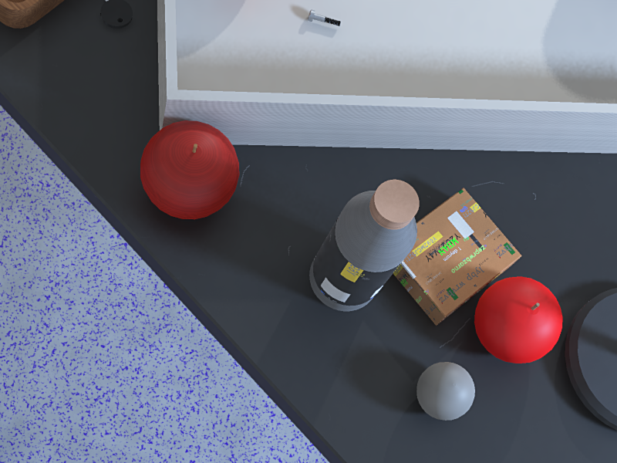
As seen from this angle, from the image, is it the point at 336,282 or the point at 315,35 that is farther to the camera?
the point at 315,35

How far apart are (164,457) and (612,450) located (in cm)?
97.5

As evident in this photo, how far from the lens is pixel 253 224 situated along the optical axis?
35.12 inches

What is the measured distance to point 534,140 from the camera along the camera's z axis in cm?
94.2

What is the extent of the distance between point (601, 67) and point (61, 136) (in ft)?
1.525

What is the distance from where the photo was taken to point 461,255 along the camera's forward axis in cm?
88.9

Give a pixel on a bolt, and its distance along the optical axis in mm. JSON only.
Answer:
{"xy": [322, 18], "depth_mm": 957}

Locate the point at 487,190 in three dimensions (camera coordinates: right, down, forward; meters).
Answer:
(0.146, -0.034, 0.941)

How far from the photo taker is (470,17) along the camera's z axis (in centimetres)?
99.4

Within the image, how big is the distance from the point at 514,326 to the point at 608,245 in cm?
15.1

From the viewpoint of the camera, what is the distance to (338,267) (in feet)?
2.668

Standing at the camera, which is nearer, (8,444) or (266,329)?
(266,329)

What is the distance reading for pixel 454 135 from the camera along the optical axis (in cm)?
92.2

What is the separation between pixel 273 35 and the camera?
95.1 cm

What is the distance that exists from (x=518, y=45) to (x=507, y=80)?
0.037 meters

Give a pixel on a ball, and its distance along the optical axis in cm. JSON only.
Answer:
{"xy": [446, 390], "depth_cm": 83.0}

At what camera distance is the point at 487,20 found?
3.267 feet

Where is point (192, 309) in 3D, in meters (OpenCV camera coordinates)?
(-0.088, 0.059, 0.879)
